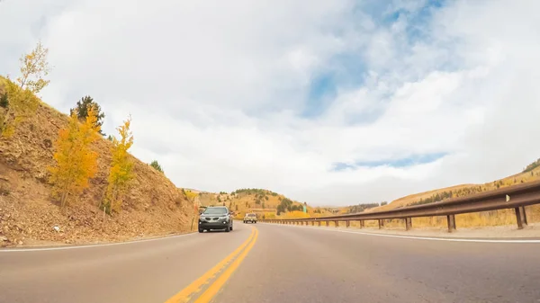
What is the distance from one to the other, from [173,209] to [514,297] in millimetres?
37440

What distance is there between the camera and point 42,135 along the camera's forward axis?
2356cm

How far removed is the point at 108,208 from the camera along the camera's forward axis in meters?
23.6

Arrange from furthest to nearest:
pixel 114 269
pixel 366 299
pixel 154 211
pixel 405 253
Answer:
pixel 154 211, pixel 405 253, pixel 114 269, pixel 366 299

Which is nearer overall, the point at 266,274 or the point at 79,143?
the point at 266,274

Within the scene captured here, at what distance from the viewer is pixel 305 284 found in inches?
188

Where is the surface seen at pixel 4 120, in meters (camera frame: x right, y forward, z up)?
(-13.53, 16.92, 1.56)

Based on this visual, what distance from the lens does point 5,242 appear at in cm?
1118

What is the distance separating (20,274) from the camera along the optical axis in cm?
546

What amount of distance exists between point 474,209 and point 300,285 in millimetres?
7761

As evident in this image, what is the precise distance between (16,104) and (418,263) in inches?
764

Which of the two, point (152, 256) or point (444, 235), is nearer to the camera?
point (152, 256)

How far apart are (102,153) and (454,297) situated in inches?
1241

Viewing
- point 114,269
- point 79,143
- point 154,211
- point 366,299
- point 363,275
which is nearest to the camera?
point 366,299

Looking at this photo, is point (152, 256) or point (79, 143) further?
point (79, 143)

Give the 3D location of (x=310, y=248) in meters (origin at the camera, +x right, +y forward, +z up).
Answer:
(1.25, 10.12, -2.97)

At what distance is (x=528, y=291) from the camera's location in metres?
3.47

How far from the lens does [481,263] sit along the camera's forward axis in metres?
5.24

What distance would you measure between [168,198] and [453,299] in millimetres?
37679

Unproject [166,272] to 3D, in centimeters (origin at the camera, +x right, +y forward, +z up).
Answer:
(-187, 596, -218)

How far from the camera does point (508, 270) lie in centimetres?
454

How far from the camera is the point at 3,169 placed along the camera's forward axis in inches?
718

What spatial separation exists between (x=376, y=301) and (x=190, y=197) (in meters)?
56.6
